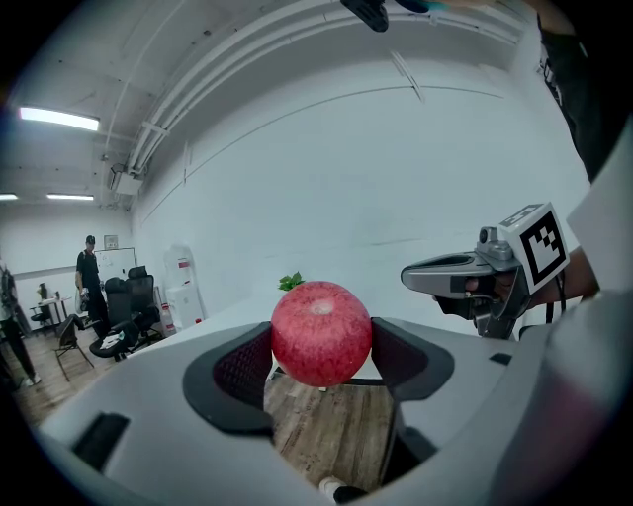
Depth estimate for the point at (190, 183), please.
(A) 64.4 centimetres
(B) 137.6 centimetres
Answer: B
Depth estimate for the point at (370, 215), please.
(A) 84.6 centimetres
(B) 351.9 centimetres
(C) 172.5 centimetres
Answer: A
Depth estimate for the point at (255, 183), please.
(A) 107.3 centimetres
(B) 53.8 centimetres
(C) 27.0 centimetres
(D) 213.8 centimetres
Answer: A
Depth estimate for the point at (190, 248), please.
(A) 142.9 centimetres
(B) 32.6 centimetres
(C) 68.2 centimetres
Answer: A
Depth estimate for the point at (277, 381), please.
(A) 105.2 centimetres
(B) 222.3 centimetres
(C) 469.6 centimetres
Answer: A
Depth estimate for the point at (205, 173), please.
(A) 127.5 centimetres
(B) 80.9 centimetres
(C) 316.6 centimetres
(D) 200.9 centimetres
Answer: A
